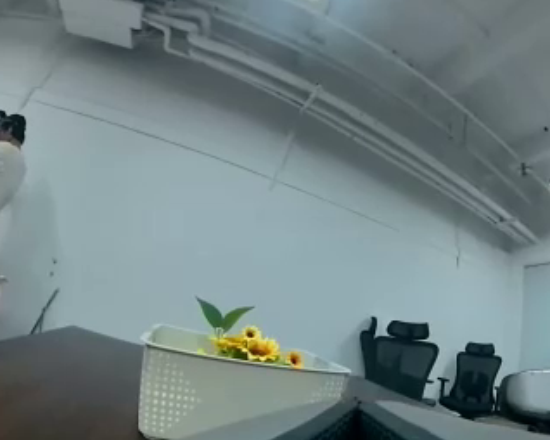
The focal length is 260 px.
From the camera's point of view, is the surface at <543, 279> more than 5 ft away? (Y/N)
Y

The basket at <215, 383> is how far from the camera, in feet?
Seen from the camera, the basket at <215, 383> lies at a depth of 1 ft.

